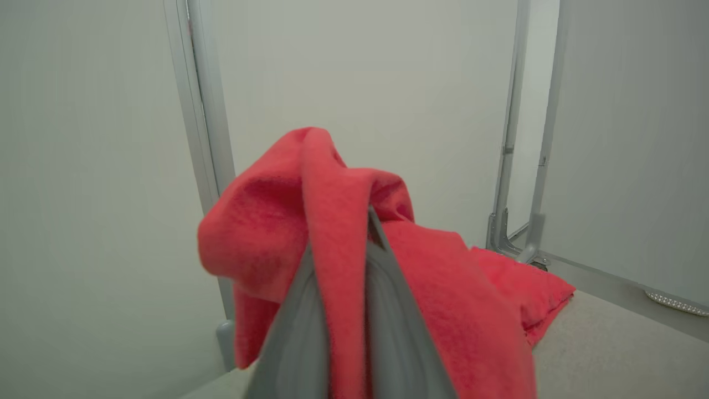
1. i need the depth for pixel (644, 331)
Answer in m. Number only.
0.352
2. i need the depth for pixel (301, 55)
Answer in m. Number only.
0.531
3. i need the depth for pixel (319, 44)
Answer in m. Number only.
0.548
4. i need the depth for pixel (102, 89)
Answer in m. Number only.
0.377
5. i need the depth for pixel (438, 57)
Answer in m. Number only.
0.748
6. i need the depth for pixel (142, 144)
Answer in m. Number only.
0.416
